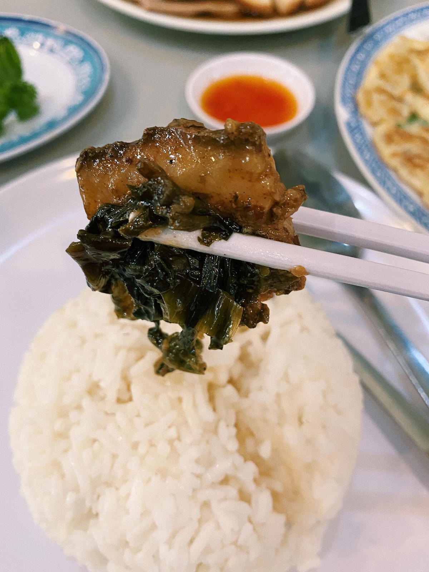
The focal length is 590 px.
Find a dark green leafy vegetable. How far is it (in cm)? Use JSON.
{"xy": [175, 271], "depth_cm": 15.1}
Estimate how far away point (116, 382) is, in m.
0.211
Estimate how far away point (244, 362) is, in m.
0.231
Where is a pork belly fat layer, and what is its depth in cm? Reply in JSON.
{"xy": [200, 174], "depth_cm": 14.2}
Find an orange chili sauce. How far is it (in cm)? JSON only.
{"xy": [249, 100], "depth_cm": 36.2}
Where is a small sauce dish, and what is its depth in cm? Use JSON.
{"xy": [248, 87], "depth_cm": 37.2}
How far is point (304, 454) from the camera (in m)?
0.210
